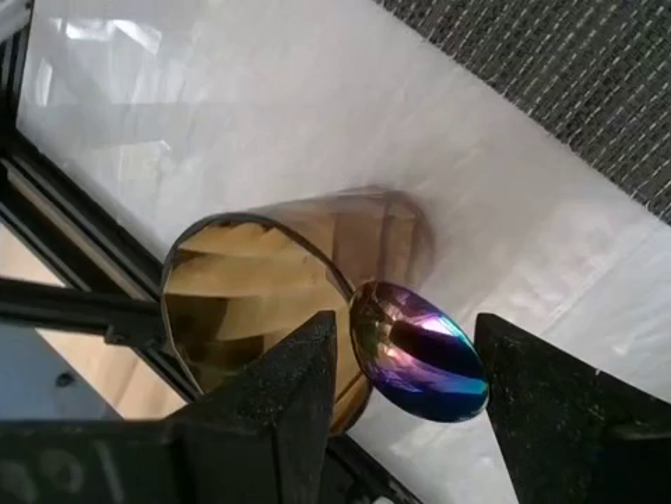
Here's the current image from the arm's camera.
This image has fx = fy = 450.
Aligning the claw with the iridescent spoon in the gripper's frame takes 0.1 centimeters to the right and 0.3 centimeters down.
